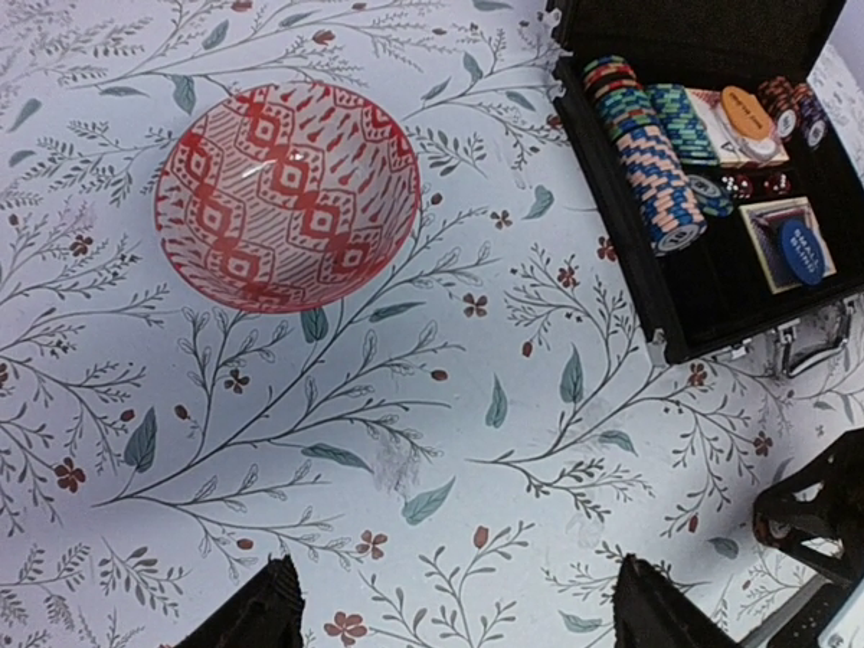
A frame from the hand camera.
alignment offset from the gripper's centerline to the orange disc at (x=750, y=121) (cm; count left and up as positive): [-21.7, 10.6]
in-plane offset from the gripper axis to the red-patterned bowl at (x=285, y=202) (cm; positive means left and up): [9.0, 4.8]
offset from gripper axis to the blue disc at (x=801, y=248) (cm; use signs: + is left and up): [-23.5, 2.4]
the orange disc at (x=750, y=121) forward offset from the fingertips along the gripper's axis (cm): 27.4
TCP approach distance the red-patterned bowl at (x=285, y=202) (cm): 18.4
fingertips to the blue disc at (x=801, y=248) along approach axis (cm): 21.4
